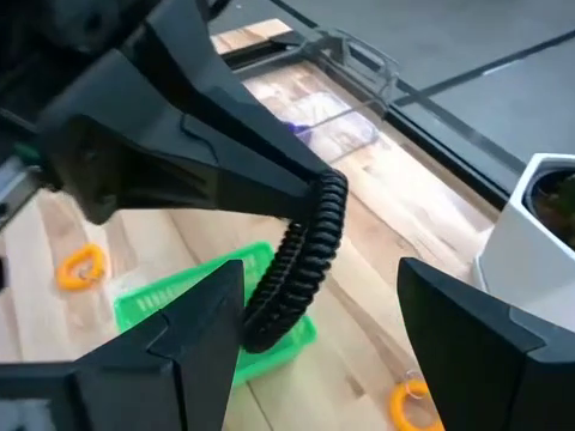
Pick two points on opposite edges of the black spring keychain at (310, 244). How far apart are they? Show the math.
Actual size ≈ 5.7 cm
Edges: (253, 353), (345, 178)
Size in the image = sqrt((345 - 253)^2 + (353 - 178)^2) = 198 px
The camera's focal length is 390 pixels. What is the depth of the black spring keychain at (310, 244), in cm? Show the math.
Depth = focal length * actual size / size in the image = 390 * 5.7 / 198 = 11.2 cm
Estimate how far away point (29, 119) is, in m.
0.097
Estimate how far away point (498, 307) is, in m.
0.076
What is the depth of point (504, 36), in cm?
263.4
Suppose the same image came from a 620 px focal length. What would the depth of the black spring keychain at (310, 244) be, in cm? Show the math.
Depth = focal length * actual size / size in the image = 620 * 5.7 / 198 = 17.8 cm
